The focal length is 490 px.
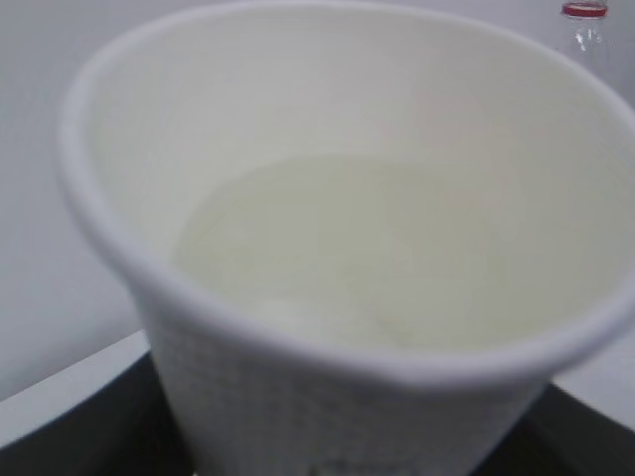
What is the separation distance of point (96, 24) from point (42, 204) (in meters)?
0.119

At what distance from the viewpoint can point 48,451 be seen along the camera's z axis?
0.063 metres

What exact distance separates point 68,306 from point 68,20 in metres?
0.201

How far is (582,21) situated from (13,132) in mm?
405

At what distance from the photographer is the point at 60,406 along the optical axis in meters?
0.333

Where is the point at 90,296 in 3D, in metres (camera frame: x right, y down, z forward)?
(-0.172, 0.056, 0.372)

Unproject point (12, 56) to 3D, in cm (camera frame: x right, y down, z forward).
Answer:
(-16.8, -9.1, 27.0)

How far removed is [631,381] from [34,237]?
16.31 inches

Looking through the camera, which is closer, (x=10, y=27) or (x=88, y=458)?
(x=88, y=458)

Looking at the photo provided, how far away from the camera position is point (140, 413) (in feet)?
0.237

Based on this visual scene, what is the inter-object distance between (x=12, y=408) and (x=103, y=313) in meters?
0.085

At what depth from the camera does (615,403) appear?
32.4 centimetres

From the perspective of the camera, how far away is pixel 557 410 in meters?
0.071

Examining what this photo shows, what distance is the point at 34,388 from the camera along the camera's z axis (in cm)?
34.7

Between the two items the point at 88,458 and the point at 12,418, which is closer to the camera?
the point at 88,458

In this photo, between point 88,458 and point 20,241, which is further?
point 20,241

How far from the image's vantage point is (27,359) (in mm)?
359

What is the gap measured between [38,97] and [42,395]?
0.662 feet

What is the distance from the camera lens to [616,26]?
1.797 feet

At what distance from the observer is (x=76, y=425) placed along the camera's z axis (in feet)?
0.224

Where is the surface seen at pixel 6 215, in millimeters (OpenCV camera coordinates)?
(-194, -4, 307)
